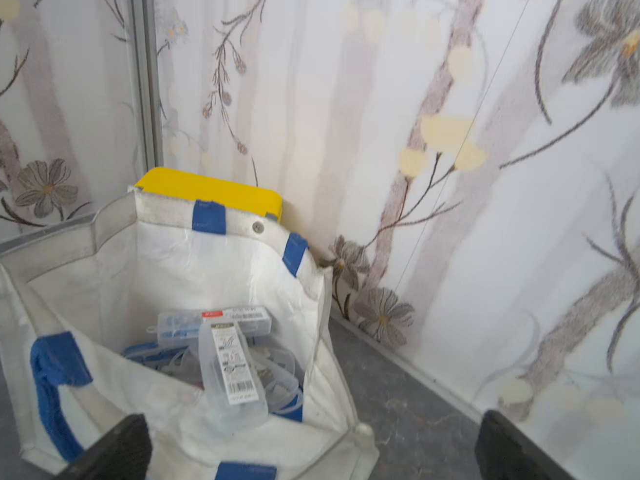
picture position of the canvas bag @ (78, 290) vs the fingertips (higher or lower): higher
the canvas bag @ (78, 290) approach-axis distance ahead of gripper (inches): 6.9
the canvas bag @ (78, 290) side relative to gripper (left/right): left
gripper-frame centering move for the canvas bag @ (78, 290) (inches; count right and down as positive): -7.9, 2.7
